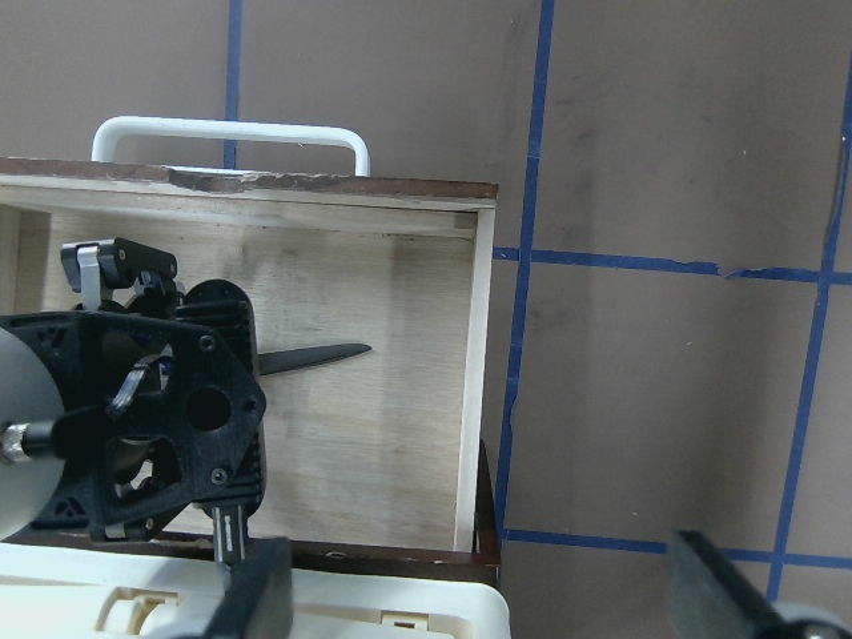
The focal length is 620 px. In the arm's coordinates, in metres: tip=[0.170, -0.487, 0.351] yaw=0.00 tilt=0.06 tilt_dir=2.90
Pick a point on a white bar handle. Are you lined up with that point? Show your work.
White bar handle: pixel (120, 127)
Going straight down, the gripper lands at: (471, 391)
Gap right in the picture: about -0.209 m
Gap up in the picture: about 0.160 m
Picture right, in the arm's axes = (cos(yaw), sin(yaw)) = (cos(0.00), sin(0.00)) = (1.000, 0.000)
Picture up, in the arm's axes = (-sin(yaw), cos(yaw)) = (0.000, 1.000)
Move = gap right * picture right + gap up * picture up = -0.209 * (1.000, 0.000) + 0.160 * (0.000, 1.000) = (-0.209, 0.160) m
New position = tip + move = (0.170, -0.487) + (-0.209, 0.160) = (-0.039, -0.327) m
Distance to move = sqrt((-0.209)^2 + 0.160^2) = 0.263 m
Lined up (within 0.02 m)? 0.263 >= 0.02, so no
